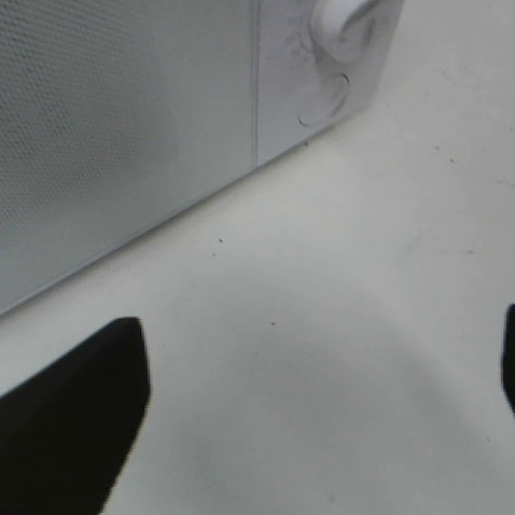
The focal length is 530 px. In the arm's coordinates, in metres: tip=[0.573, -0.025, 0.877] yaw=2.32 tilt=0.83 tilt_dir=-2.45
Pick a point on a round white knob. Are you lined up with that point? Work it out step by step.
Round white knob: at (342, 22)
Going straight down, the gripper lands at: (295, 439)
Error right in the picture: about 0.009 m
Error up in the picture: about 0.155 m
Picture right, in the arm's axes = (cos(yaw), sin(yaw)) = (cos(2.32), sin(2.32)) = (-0.681, 0.732)
Picture up, in the arm's axes = (-sin(yaw), cos(yaw)) = (-0.732, -0.681)
Move = error right * picture right + error up * picture up = 0.009 * (-0.681, 0.732) + 0.155 * (-0.732, -0.681) = (-0.120, -0.099) m
Target = tip + move = (0.573, -0.025) + (-0.120, -0.099) = (0.453, -0.124) m
Distance to move = sqrt((-0.120)^2 + (-0.099)^2) = 0.156 m
Lined up (within 0.02 m)? 0.156 >= 0.02, so no
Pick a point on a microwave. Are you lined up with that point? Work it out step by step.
Microwave: at (130, 106)
Going straight down, the gripper lands at: (295, 439)
Error right in the picture: about -0.072 m
Error up in the picture: about 0.109 m
Picture right, in the arm's axes = (cos(yaw), sin(yaw)) = (cos(2.32), sin(2.32)) = (-0.681, 0.732)
Picture up, in the arm's axes = (-sin(yaw), cos(yaw)) = (-0.732, -0.681)
Move = error right * picture right + error up * picture up = -0.072 * (-0.681, 0.732) + 0.109 * (-0.732, -0.681) = (-0.031, -0.127) m
Target = tip + move = (0.573, -0.025) + (-0.031, -0.127) = (0.542, -0.152) m
Distance to move = sqrt((-0.031)^2 + (-0.127)^2) = 0.131 m
Lined up (within 0.02 m)? 0.131 >= 0.02, so no
